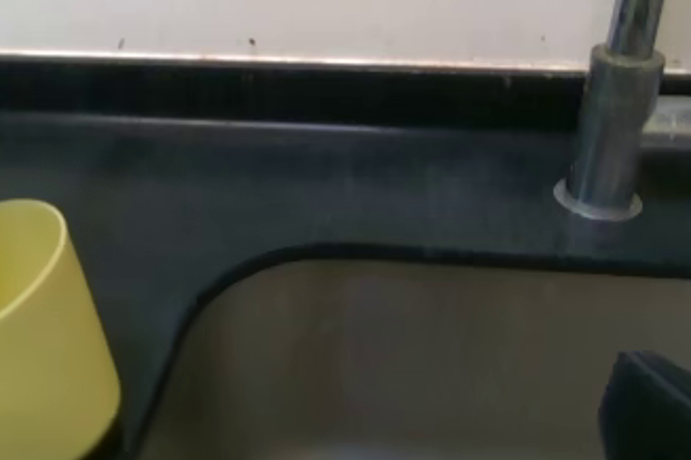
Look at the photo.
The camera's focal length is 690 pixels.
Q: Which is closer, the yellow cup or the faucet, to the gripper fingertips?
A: yellow cup
